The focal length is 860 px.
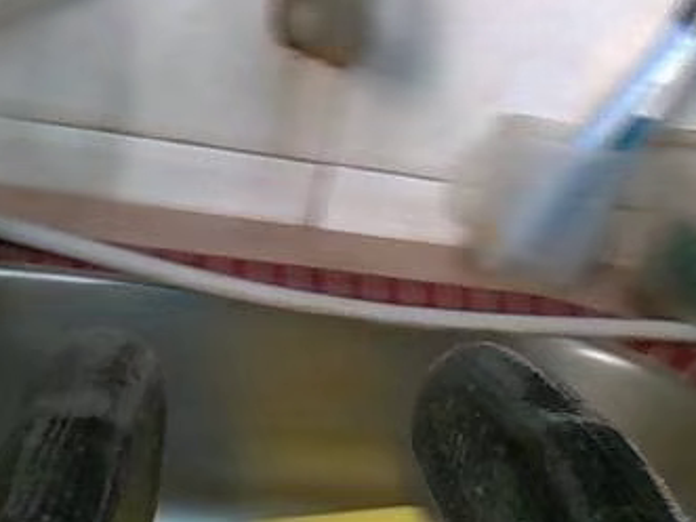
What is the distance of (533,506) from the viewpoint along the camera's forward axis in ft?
0.244

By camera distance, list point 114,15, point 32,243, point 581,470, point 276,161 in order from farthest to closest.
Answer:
point 276,161 > point 114,15 > point 32,243 > point 581,470

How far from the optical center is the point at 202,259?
40.6cm

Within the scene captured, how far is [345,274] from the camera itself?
431mm

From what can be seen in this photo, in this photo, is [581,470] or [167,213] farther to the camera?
[167,213]

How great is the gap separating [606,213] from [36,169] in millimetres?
297

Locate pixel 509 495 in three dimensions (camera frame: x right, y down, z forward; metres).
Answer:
(0.015, 0.022, 0.079)

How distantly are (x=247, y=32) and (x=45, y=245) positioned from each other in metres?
0.152

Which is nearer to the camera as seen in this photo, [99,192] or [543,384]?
[543,384]

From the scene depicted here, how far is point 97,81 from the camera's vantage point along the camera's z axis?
0.429m

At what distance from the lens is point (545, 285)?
1.506ft

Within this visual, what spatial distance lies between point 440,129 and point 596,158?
8.6cm

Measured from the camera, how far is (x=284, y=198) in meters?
0.476

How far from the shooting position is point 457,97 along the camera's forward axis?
47.6cm

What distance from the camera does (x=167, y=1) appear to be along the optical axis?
0.422 metres

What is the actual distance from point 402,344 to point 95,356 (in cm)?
34.0

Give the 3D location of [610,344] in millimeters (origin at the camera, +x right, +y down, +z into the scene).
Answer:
(127, 42, 436)

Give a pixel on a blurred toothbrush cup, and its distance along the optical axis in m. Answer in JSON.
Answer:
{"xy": [606, 190], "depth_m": 0.447}
